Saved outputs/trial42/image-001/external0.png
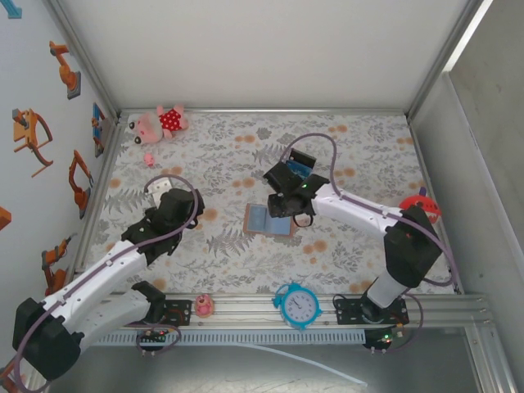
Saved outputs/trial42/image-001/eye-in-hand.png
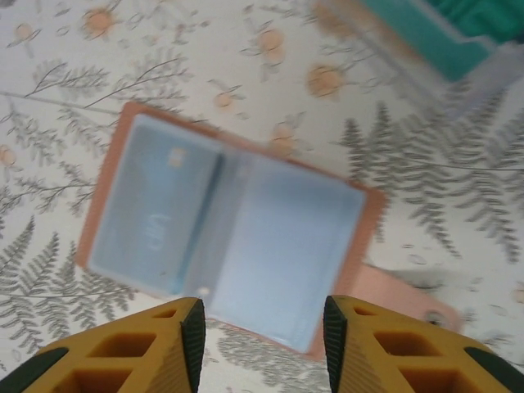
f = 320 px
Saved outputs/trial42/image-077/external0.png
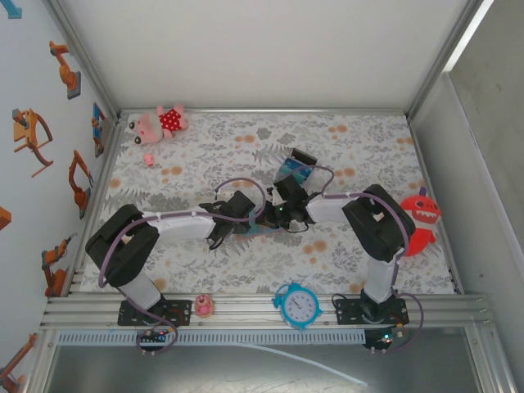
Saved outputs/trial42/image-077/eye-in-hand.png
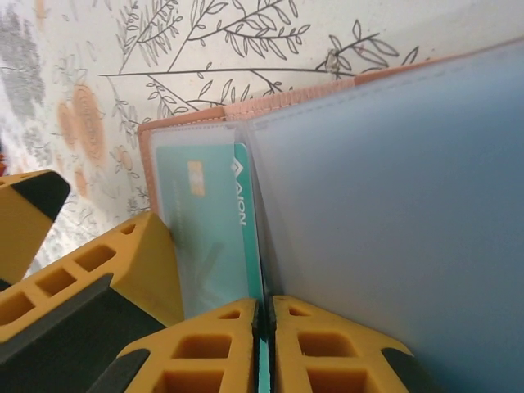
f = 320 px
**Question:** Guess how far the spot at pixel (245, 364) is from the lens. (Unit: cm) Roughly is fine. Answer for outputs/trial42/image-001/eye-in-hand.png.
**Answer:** 19

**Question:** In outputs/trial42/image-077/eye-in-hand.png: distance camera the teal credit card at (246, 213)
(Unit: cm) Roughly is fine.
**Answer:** 9

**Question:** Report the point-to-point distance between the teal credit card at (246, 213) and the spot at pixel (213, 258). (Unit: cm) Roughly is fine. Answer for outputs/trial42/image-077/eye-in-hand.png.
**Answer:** 3

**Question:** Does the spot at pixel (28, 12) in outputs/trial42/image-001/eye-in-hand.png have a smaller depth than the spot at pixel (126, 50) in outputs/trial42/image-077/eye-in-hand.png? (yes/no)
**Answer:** No

